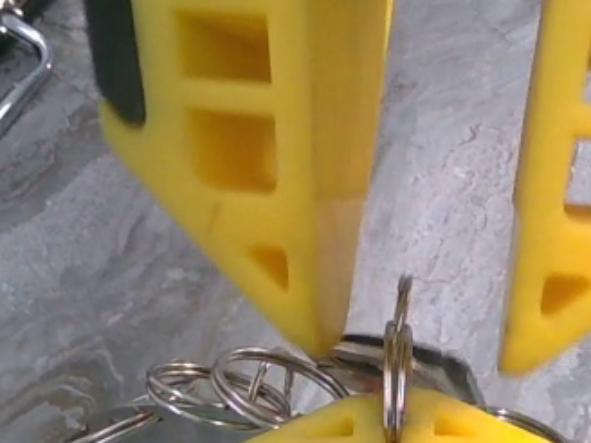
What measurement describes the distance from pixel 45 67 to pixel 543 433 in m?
0.331

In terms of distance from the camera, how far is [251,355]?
0.279 meters

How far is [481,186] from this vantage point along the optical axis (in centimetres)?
30.2

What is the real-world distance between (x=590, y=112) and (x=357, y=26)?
0.127 ft

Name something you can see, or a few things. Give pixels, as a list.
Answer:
- keyring [397, 341]

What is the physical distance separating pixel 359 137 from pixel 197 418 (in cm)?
19.6

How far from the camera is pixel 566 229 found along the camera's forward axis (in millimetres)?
71

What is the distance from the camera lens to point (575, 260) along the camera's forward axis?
73 mm

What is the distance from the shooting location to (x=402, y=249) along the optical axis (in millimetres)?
295

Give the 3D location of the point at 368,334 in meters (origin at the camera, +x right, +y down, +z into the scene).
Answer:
(0.027, 0.041, 0.261)

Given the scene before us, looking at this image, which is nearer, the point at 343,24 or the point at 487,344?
the point at 343,24

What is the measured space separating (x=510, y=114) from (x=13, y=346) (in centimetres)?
24.3

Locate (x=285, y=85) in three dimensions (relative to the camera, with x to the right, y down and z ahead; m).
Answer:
(-0.001, -0.014, 0.074)

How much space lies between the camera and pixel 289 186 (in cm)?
7.9

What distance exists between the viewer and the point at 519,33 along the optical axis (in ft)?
1.133

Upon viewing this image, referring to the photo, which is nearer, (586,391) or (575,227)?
(575,227)

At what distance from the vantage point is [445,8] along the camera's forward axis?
1.212ft

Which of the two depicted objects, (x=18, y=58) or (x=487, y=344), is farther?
(x=18, y=58)
